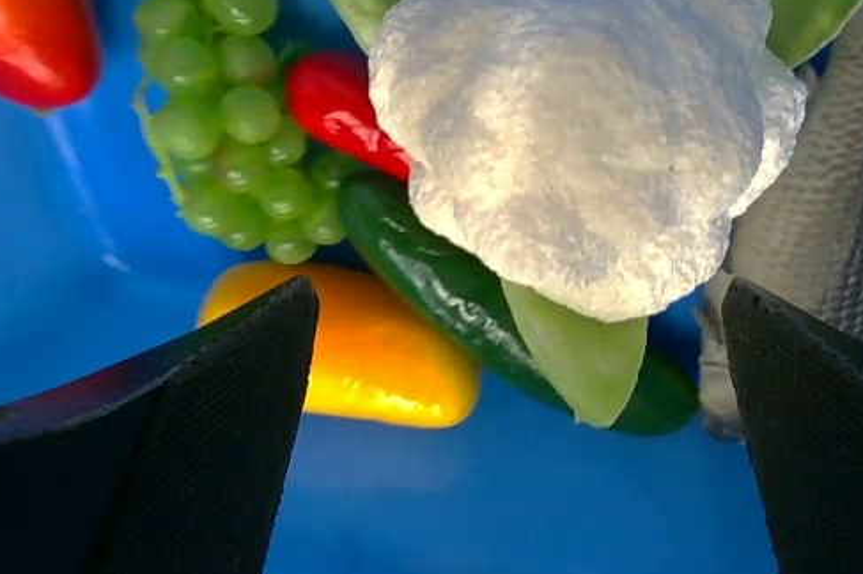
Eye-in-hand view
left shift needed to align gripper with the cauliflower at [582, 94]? no
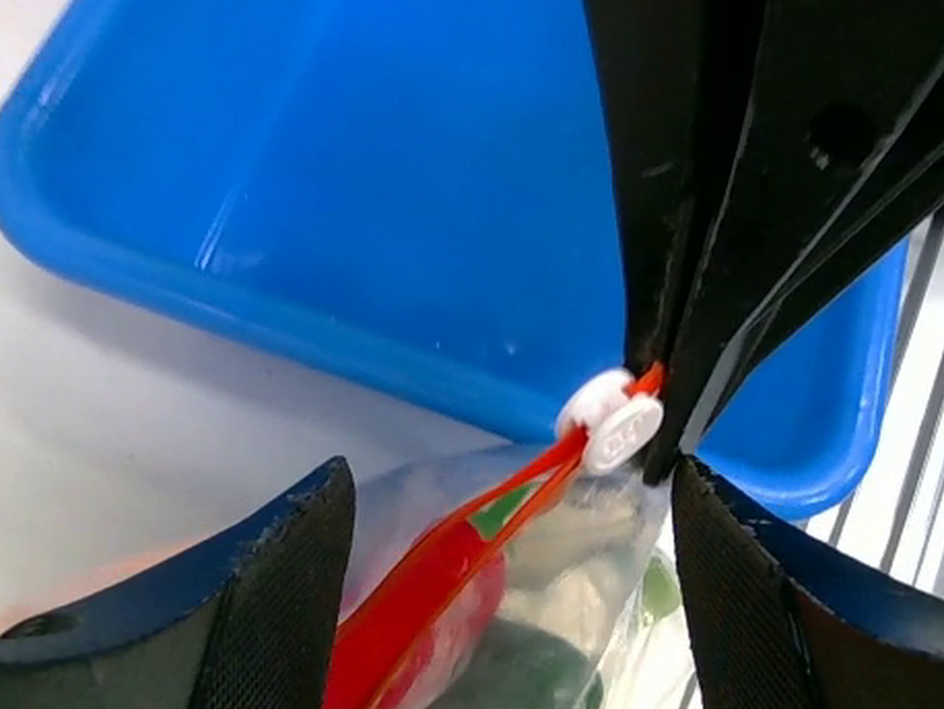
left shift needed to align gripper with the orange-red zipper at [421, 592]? yes
